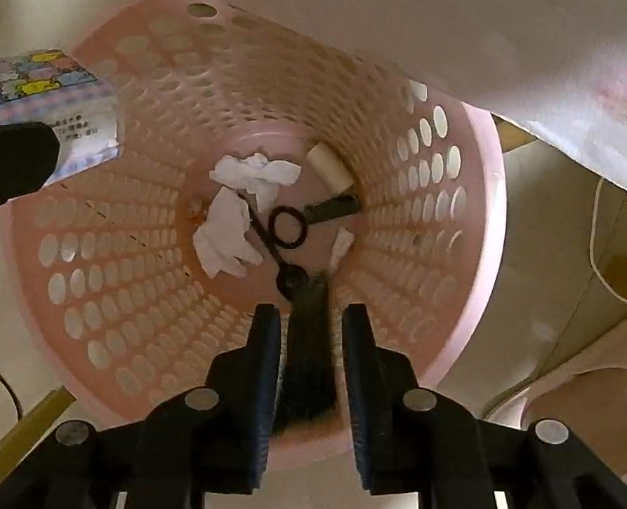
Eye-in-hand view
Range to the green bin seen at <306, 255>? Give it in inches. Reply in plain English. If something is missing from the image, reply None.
None
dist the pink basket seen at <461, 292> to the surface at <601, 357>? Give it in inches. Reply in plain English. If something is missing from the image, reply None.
The pink basket seen at <461, 292> and the surface at <601, 357> are 12.4 in apart.
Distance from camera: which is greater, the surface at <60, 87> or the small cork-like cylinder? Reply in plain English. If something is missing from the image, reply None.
Of the surface at <60, 87> and the small cork-like cylinder, the one with the larger depth is the small cork-like cylinder.
